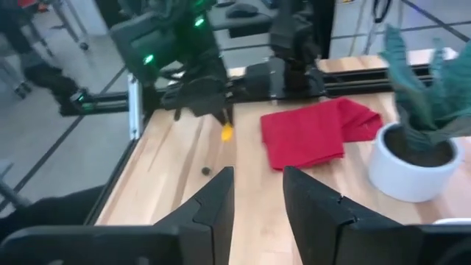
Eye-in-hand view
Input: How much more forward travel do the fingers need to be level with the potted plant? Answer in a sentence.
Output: Only counting the approach direction, the potted plant is forward of the fingertip plane by 201 millimetres.
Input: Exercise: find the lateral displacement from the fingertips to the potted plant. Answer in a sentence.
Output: The left/right gap between the gripper fingers and the potted plant measures 239 millimetres right.
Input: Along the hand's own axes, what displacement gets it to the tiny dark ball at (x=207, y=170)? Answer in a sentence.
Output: Using the gripper's own axes, the move from the fingertips to the tiny dark ball at (x=207, y=170) is 65 millimetres left, 161 millimetres down and 291 millimetres forward.
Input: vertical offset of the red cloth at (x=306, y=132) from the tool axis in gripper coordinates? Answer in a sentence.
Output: The up/down offset of the red cloth at (x=306, y=132) from the tool axis, in the tool frame, is 100 millimetres down.
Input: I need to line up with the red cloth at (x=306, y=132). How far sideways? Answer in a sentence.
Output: The lateral offset of the red cloth at (x=306, y=132) from the gripper fingertips is 120 millimetres right.
